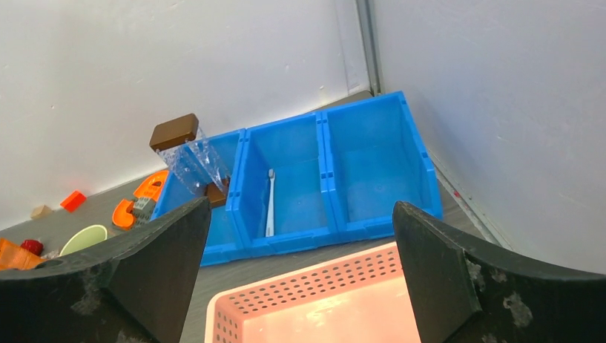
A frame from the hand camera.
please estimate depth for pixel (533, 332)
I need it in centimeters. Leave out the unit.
6.0

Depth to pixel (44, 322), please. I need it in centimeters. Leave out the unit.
5.9

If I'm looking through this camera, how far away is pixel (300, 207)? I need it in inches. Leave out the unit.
23.8

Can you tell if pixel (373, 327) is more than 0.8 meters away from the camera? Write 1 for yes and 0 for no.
0

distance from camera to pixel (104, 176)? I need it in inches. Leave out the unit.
32.6

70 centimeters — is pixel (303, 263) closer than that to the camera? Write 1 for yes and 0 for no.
1

